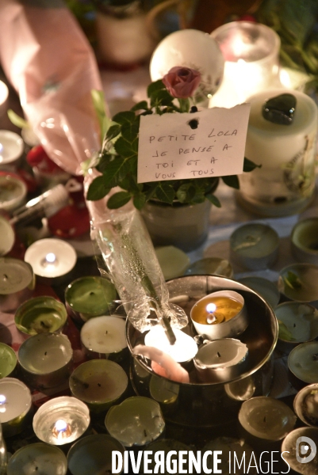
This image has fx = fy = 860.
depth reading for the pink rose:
60.6 cm
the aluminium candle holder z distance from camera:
56.6 cm
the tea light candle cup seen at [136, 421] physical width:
4.0 cm
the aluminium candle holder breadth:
10.5 cm
